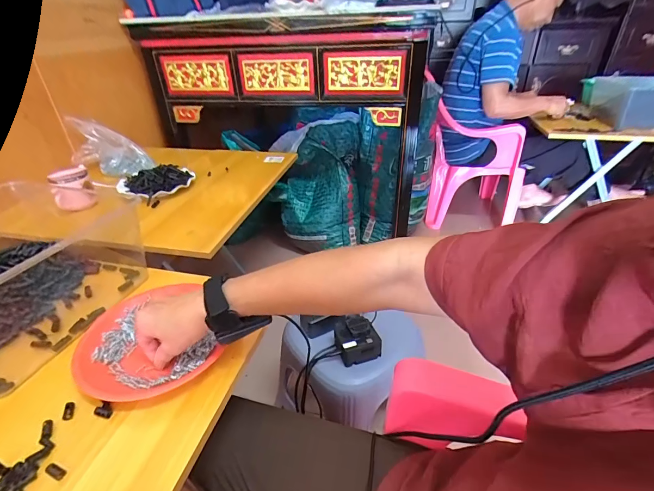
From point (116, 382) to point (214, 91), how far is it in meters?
1.05

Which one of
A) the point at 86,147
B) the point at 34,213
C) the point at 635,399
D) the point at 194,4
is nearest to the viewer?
the point at 635,399

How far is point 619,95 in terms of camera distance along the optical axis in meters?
1.40

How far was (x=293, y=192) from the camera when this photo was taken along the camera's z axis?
1.44m

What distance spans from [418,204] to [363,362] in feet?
3.12

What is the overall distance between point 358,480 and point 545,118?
60.22 inches

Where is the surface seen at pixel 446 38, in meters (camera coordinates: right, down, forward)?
(0.618, -1.067, 1.758)

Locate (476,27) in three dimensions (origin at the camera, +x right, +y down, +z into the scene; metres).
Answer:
(0.574, -0.834, 1.306)

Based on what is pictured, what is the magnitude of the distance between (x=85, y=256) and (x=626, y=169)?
2.51m

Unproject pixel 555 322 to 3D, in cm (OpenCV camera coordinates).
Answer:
(15.4, 5.2, 23.0)

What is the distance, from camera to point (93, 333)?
0.46 metres

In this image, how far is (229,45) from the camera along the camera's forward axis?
1.09m

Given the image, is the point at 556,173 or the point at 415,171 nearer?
the point at 415,171

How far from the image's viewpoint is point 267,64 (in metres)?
1.09

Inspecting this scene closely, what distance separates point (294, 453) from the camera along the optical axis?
1.419 feet

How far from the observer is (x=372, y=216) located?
5.025 feet

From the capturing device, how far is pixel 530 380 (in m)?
0.24

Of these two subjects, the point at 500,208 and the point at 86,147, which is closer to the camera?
the point at 86,147

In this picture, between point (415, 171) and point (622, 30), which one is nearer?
point (415, 171)

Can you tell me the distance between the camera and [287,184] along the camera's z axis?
1.43m

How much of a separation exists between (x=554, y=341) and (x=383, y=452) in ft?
0.97

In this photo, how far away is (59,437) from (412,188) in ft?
4.34

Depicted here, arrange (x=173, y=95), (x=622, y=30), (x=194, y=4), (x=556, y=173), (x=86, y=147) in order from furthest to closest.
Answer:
(x=622, y=30) → (x=556, y=173) → (x=173, y=95) → (x=194, y=4) → (x=86, y=147)
